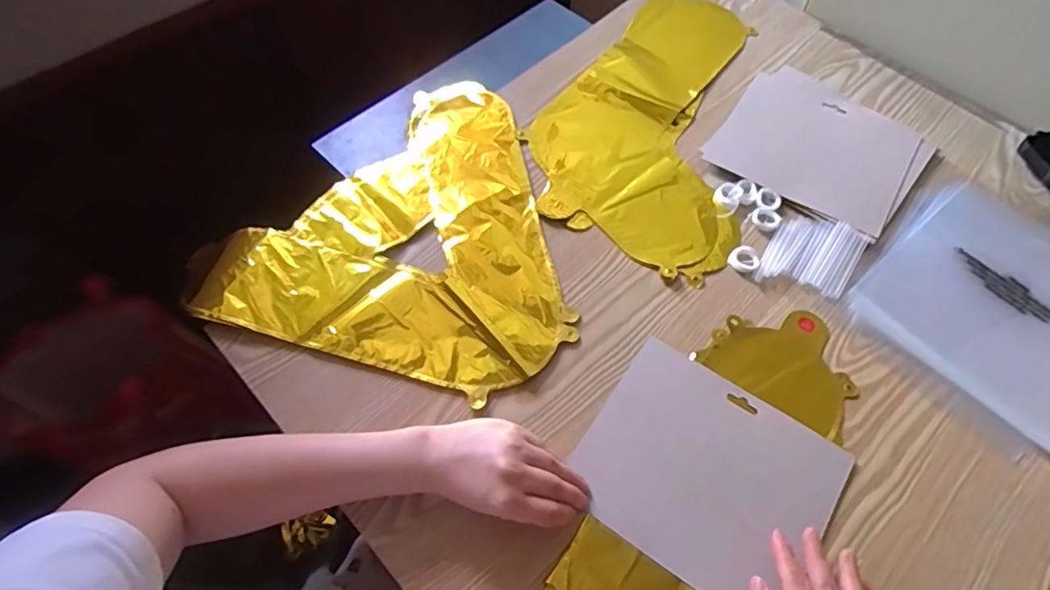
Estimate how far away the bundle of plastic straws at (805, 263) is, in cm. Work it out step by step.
Edge pixels: (768, 242), (857, 263)
Physical size ≈ 8.9 cm
Size in pixels = √((857 − 768)² + (263 − 242)²) = 91 px
Focal length ≈ 570 px
Depth = focal length × physical size ÷ size in pixels = 570 × 8.9 ÷ 91 = 55.7 cm
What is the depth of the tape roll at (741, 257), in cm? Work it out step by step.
Edge pixels: (727, 260), (760, 260)
Physical size ≈ 3.2 cm
Size in pixels = 760 − 727 = 33 px
Depth = focal length × physical size ÷ size in pixels = 570 × 3.2 ÷ 33 = 55.3 cm
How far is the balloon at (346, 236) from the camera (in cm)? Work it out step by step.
Edge pixels: (201, 317), (497, 93)
Physical size ≈ 37.2 cm
Size in pixels = √((497 − 201)² + (317 − 93)²) = 371 px
Depth = focal length × physical size ÷ size in pixels = 570 × 37.2 ÷ 371 = 57.2 cm
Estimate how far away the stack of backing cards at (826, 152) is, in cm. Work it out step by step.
Edge pixels: (733, 109), (904, 196)
Physical size ≈ 21.0 cm
Size in pixels = √((904 − 733)² + (196 − 109)²) = 192 px
Depth = focal length × physical size ÷ size in pixels = 570 × 21.0 ÷ 192 = 62.3 cm
